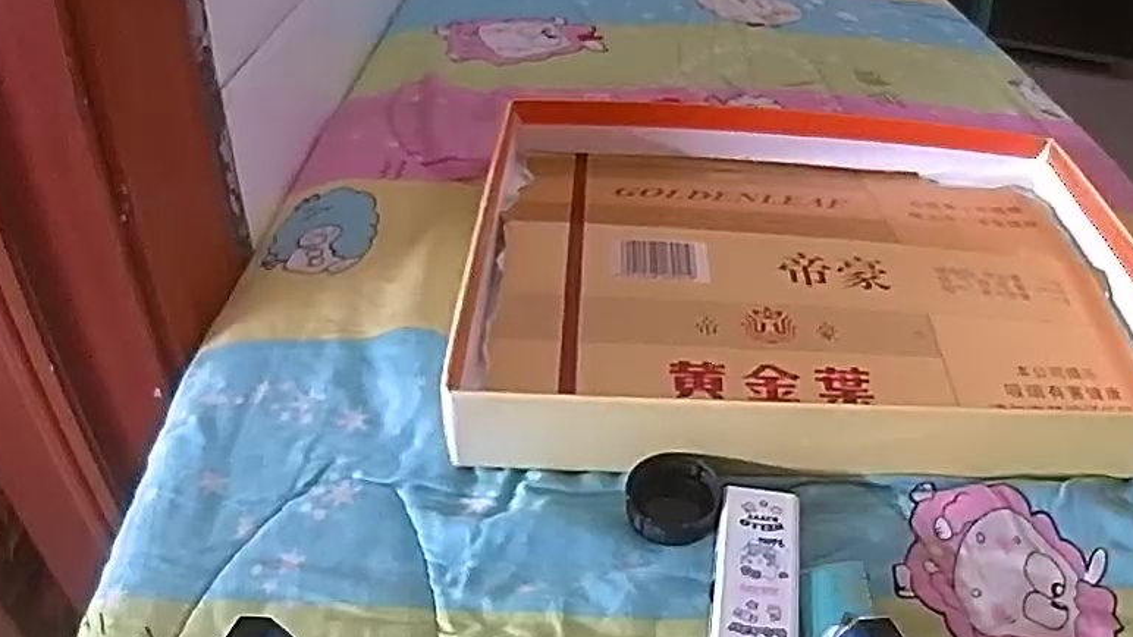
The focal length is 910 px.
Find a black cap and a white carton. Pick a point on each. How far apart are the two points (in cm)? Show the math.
Black cap: at (674, 495), depth ≈ 27.9 cm
White carton: at (755, 593), depth ≈ 24.8 cm
Gap across the image ≈ 3.2 cm
Depth gap = 27.9 − 24.8 = 3.1 cm
Distance = √(gap across the image² + depth gap²) = √(3.2² + 3.1²) = 4.5 cm
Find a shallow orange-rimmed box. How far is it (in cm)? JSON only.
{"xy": [495, 427], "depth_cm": 28.3}
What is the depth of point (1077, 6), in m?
2.006
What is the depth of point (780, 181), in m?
0.441
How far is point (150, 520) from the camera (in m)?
0.277
